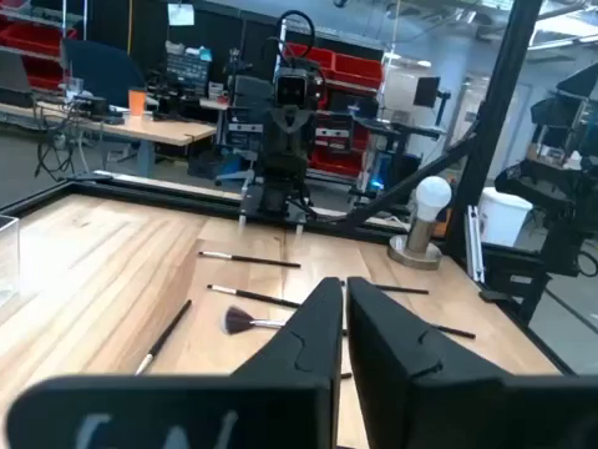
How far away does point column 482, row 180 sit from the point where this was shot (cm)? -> Maybe 74.7 centimetres.
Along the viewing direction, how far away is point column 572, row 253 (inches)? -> Looks like 31.6 inches.
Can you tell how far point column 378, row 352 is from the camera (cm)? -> The depth is 7.6 centimetres.
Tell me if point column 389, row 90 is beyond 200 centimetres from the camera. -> yes
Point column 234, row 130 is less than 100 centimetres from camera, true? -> yes
